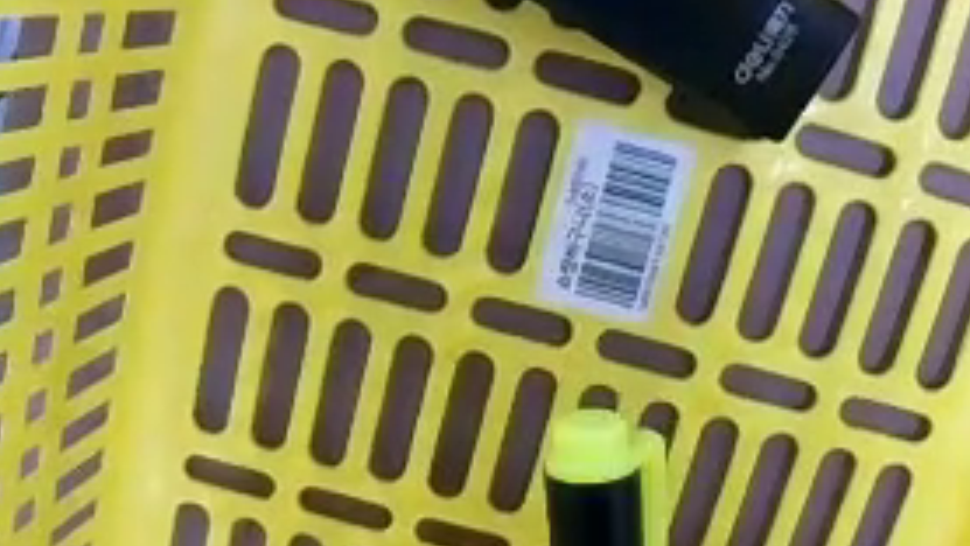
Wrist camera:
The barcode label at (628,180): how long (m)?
0.037 meters
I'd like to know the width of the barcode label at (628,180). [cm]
2.4 centimeters
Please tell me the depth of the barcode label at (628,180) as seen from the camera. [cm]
25.6 centimeters
